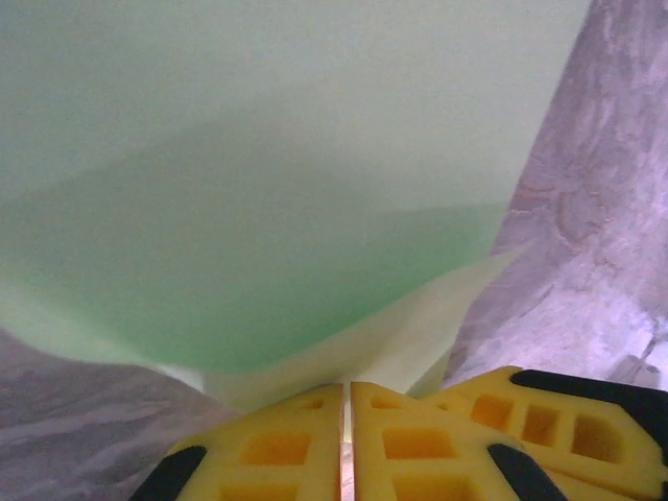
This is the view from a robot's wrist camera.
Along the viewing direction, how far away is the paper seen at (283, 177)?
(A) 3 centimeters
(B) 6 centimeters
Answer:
B
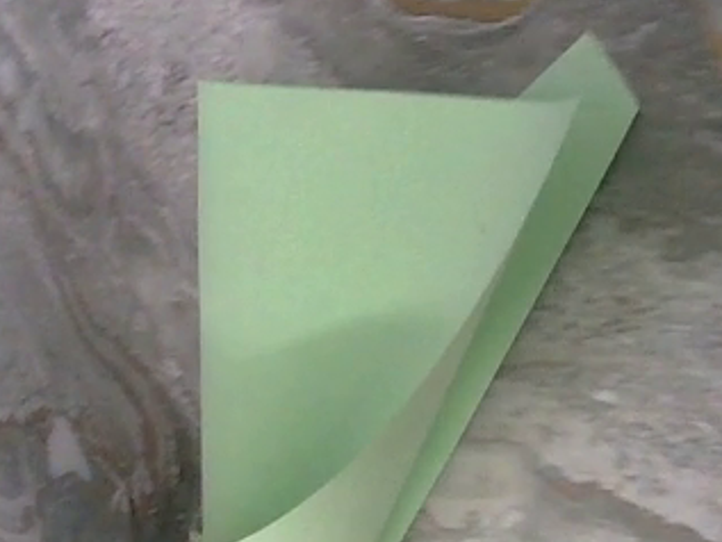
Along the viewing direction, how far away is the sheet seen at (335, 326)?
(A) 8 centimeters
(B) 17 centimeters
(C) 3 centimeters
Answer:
B
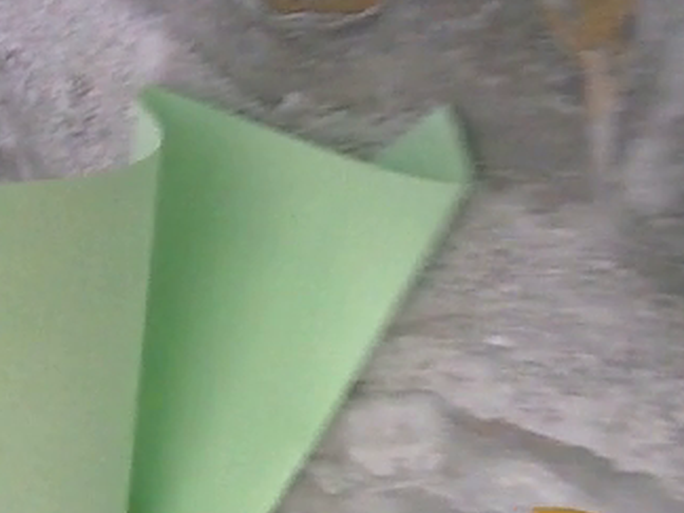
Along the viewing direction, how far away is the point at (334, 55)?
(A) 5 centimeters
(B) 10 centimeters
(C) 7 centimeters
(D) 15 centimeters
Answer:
D
